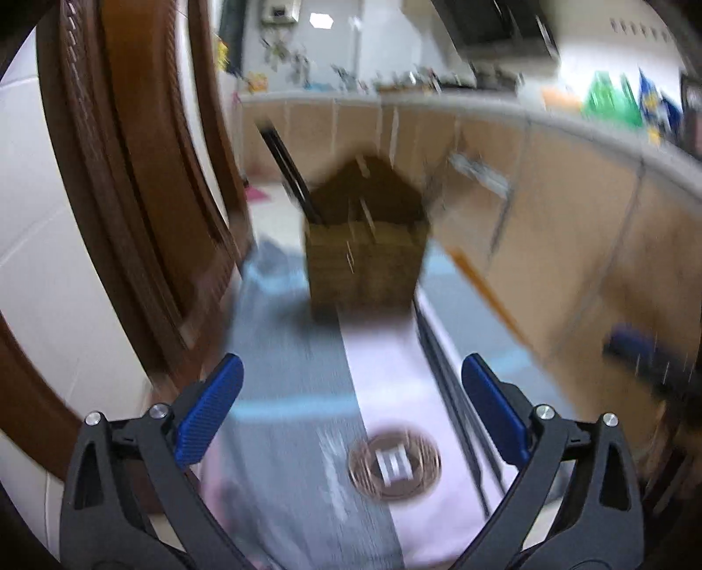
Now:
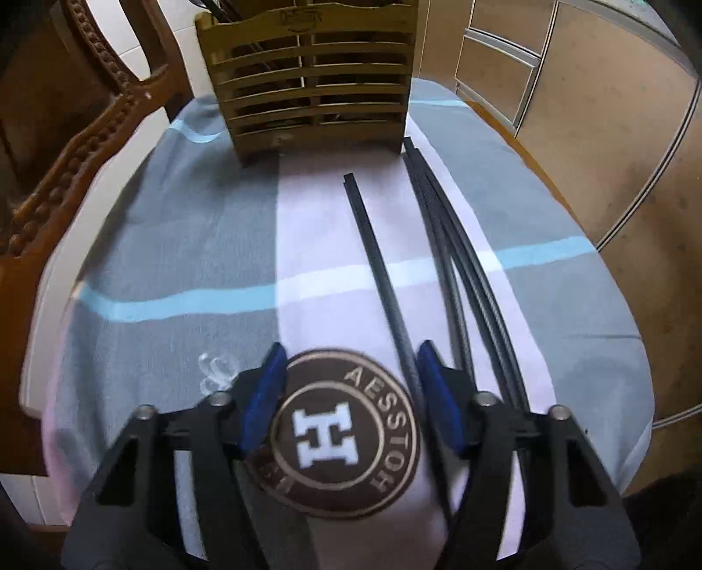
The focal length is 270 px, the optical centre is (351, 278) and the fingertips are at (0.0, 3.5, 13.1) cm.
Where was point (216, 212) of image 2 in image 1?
[306, 350]
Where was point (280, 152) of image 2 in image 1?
[336, 307]
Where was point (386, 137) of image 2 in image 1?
[402, 298]
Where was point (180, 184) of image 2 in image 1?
[266, 324]
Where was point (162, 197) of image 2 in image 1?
[256, 334]
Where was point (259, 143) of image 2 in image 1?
[326, 304]
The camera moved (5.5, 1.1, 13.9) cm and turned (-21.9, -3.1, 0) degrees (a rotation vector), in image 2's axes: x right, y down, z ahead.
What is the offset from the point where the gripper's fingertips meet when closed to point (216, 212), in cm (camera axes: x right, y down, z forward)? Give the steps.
In image 1: (306, 350)
Lens distortion: too large to triangulate
Depth by eye ≈ 17.3 cm
Right of the camera ≈ -9.7 cm
Down from the camera ≈ -4.8 cm
From the fingertips = (right, down, depth) − fingertips = (-9.7, -4.8, 17.3) − (0.0, 3.5, 13.1) = (-9.7, -8.3, 4.2) cm
Is that point where the fingertips would close? no
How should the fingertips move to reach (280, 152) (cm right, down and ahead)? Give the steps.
In image 1: (336, 307)
Lens distortion: too large to triangulate
Depth by eye ≈ 20.5 cm
Right of the camera ≈ -6.0 cm
Down from the camera ≈ -10.7 cm
From the fingertips = (right, down, depth) − fingertips = (-6.0, -10.7, 20.5) − (0.0, 3.5, 13.1) = (-6.0, -14.2, 7.4) cm
Is that point where the fingertips would close? no
